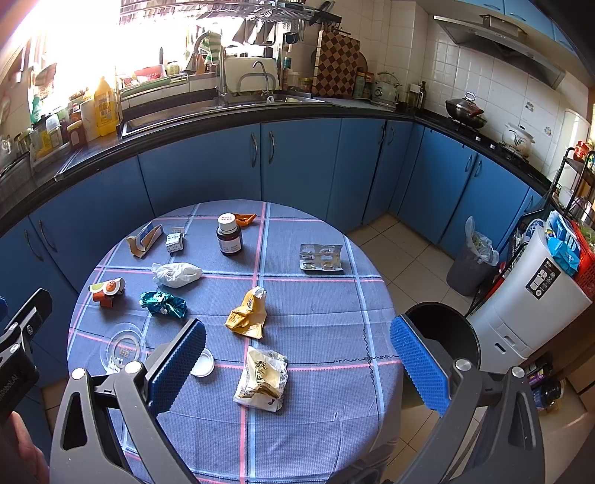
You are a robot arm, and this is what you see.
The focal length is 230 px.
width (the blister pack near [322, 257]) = 0.05 m
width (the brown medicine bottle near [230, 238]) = 0.04 m
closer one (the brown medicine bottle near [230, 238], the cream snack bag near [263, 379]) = the cream snack bag
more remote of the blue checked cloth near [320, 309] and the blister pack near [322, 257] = the blister pack
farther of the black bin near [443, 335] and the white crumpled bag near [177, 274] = the black bin
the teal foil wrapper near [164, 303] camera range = 0.29 m
